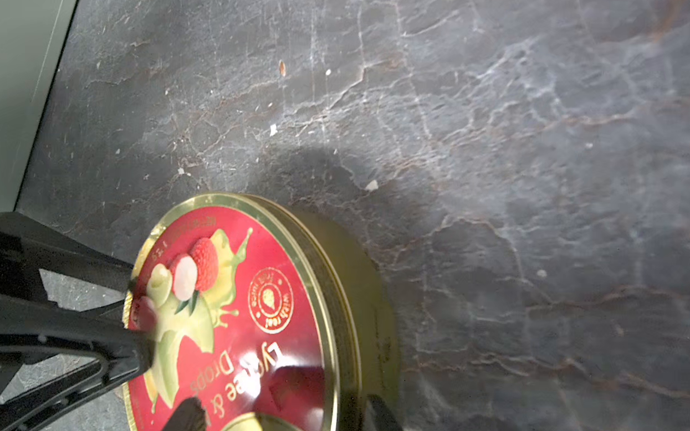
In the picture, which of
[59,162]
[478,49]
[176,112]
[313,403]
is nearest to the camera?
[313,403]

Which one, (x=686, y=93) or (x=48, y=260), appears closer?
(x=686, y=93)

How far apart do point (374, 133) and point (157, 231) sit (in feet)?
0.28

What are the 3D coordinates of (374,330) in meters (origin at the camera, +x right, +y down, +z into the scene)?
(0.007, 0.030, 0.108)

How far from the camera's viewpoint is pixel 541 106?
0.365ft

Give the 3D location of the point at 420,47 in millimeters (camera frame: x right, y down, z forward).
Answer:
(24, -52, 129)

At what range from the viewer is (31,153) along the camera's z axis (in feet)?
0.98

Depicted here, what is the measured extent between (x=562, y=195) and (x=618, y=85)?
2.7 cm

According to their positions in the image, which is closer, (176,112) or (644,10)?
(644,10)

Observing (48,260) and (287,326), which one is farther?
(48,260)

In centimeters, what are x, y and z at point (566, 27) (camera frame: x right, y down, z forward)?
(5.7, -4.7, 11.0)

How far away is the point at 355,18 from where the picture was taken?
0.14 metres

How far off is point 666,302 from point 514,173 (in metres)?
0.04

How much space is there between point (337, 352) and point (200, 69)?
159mm

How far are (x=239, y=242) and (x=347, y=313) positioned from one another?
3.7 cm

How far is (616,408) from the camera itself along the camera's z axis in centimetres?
9.9

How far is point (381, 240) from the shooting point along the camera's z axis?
0.13 m

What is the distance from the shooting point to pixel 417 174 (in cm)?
12.6

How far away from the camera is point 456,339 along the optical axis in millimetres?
117

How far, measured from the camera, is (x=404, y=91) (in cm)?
13.1

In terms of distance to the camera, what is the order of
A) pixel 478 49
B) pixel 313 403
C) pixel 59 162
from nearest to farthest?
1. pixel 313 403
2. pixel 478 49
3. pixel 59 162

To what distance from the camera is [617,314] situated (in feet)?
0.33

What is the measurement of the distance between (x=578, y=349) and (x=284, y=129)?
116mm
